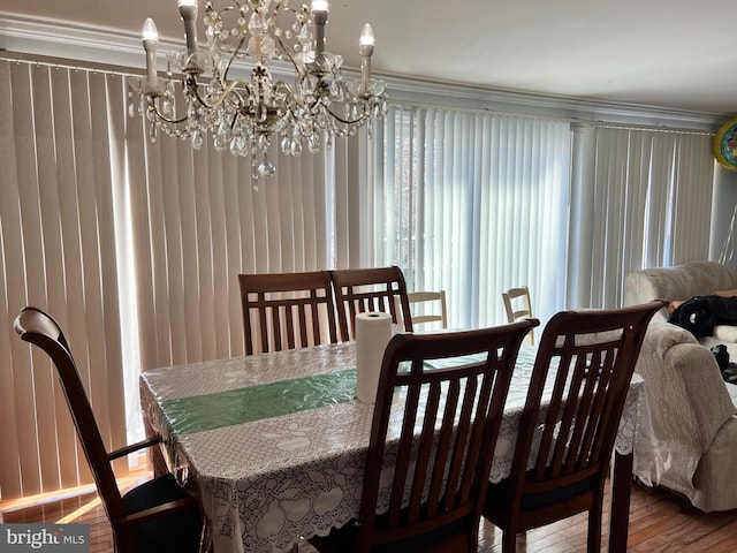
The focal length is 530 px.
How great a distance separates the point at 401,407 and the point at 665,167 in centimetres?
421

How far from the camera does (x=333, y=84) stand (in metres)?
1.67

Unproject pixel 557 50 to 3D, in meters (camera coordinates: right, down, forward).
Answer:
(0.99, -1.18, 2.79)

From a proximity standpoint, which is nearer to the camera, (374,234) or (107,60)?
(107,60)

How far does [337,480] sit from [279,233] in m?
1.89

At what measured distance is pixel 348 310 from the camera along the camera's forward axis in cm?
289

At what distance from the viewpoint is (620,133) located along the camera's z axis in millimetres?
4430

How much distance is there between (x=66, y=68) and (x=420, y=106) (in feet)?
6.58

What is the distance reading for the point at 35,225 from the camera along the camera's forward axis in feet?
8.07

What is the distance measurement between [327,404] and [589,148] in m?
3.52

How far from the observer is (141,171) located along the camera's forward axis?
2660 mm

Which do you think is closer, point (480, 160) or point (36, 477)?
point (36, 477)

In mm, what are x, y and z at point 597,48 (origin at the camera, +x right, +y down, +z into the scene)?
(1188, -1182, 2768)

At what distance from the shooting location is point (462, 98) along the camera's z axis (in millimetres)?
3756

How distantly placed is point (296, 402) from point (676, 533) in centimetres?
182

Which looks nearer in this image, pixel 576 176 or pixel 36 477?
pixel 36 477

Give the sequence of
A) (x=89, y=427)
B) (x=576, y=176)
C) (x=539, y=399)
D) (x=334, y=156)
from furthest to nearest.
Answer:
1. (x=576, y=176)
2. (x=334, y=156)
3. (x=539, y=399)
4. (x=89, y=427)

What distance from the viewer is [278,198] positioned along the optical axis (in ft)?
9.90

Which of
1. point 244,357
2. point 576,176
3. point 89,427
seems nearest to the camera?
point 89,427

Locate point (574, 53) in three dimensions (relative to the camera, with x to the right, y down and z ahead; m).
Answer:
(1.10, -1.19, 2.86)

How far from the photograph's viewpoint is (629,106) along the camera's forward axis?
14.6 feet

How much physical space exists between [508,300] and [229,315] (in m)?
1.57

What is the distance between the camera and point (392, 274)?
275cm
